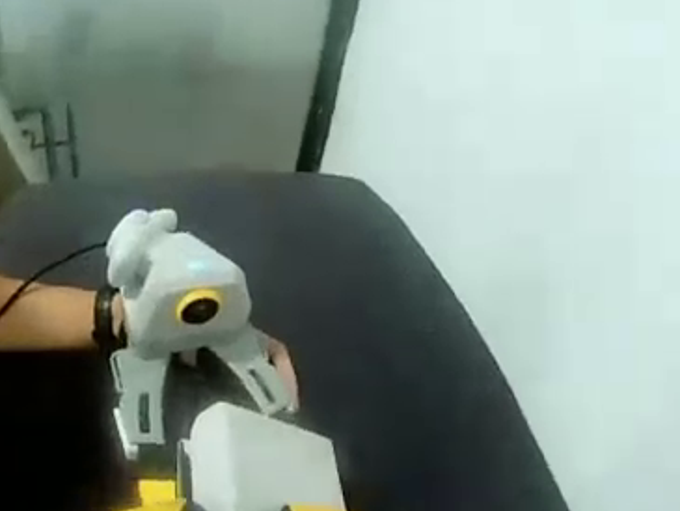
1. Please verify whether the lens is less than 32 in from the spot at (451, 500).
yes
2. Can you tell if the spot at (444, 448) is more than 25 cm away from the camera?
yes
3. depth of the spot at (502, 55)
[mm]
476 mm.
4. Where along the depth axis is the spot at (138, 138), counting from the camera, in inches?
Looks like 32.8 in.
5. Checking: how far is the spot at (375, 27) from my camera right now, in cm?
Somewhere near 73.2 cm.
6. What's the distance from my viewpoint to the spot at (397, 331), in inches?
It's 19.6 in away.
